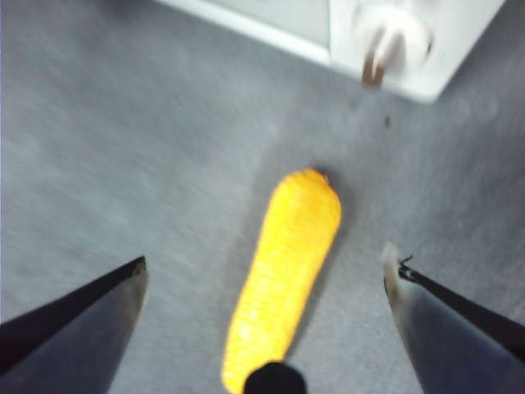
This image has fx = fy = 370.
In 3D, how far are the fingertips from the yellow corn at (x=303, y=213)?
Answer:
Around 8.9 centimeters
